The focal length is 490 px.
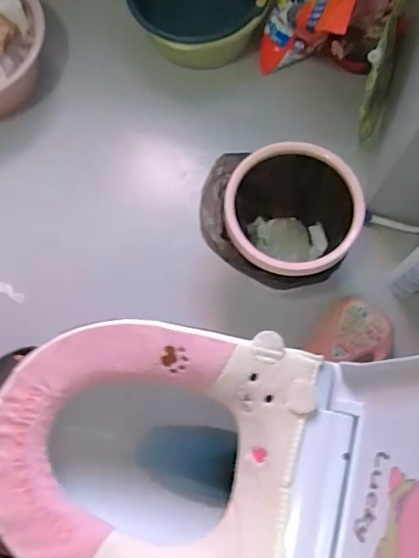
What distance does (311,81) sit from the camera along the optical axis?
133.0 cm

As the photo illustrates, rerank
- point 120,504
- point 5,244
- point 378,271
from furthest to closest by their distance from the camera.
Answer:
1. point 5,244
2. point 378,271
3. point 120,504

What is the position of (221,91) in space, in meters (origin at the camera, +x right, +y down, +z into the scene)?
(0.035, -0.525, 1.390)

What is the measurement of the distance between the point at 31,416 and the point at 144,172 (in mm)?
843

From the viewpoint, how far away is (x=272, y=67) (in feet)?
4.382

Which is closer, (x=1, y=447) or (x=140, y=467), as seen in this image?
(x=1, y=447)

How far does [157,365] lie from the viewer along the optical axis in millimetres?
683

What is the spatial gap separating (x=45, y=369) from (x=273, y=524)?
1.200 ft

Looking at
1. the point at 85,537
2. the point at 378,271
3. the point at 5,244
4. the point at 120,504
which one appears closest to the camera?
the point at 85,537

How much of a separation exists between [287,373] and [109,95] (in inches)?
42.18

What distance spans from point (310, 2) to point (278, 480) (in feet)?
3.587

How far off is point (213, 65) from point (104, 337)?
953 mm

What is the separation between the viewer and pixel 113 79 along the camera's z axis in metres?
1.405

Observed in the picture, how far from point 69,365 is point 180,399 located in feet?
0.692

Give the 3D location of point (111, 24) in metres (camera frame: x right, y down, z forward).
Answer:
(-0.264, -0.690, 1.357)

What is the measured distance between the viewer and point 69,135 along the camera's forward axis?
1.417 m

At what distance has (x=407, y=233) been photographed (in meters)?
1.141

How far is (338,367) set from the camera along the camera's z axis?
692mm

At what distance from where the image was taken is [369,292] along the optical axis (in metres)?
1.208

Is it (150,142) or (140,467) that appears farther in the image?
(150,142)

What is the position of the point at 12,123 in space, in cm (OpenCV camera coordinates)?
(-56.0, -44.2, 141.9)

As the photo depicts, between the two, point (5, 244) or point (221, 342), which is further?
point (5, 244)

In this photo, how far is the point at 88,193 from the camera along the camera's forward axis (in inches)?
53.46
